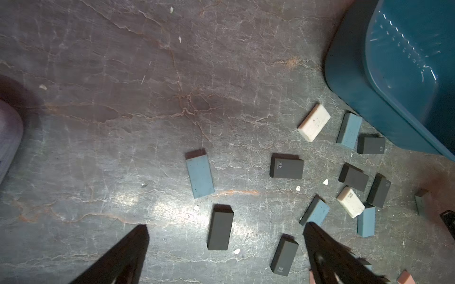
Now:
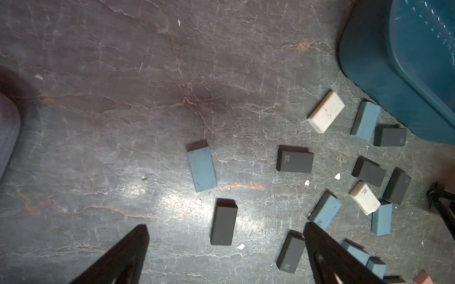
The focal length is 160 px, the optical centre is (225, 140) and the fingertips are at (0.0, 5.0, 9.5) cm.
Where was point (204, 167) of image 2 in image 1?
[202, 174]
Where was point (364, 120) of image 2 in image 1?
[348, 130]
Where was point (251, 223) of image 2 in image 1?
[246, 227]
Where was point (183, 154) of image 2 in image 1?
[181, 161]
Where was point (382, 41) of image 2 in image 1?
[359, 62]
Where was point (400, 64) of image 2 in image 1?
[376, 82]
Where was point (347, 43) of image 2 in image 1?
[331, 61]
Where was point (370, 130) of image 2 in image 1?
[354, 139]
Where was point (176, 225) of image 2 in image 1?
[174, 231]
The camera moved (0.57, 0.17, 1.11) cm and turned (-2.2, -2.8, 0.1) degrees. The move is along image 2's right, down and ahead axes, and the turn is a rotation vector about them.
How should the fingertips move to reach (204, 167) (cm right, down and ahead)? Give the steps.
In image 1: (202, 174)
Lens distortion: small
With the camera's turn undone = (202, 174) rotated by (2.2, 2.8, -0.1) degrees = (210, 167)
Shift in x = 210 - 204 = 6 px, too small to triangulate
Depth ≈ 17.2 cm
Right of the camera ≈ -2.3 cm
Down from the camera ≈ 2.7 cm
Offset = (right, down, depth) - fingertips = (-2.3, 2.7, 17.2) - (0.0, 5.0, 9.5) = (-2.3, -2.3, 7.7) cm
Between the fingers? no
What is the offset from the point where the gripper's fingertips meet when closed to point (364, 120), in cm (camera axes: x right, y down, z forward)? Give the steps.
In image 1: (348, 130)
Lens distortion: small
With the camera's turn undone = (348, 130) rotated by (2.2, 2.8, -0.1) degrees = (361, 123)
Shift in x = 361 - 364 = -3 px, too small to triangulate
Depth ≈ 21.0 cm
Right of the camera = (x - centre x) * depth / focal length = (364 - 225) * 21.0 / 160 = 18.2 cm
Down from the camera = (y - centre y) * depth / focal length = (120 - 140) * 21.0 / 160 = -2.6 cm
Offset = (right, down, depth) - fingertips = (18.2, -2.6, 21.0) - (0.0, 5.0, 9.5) = (18.2, -7.6, 11.5) cm
Between the fingers? no
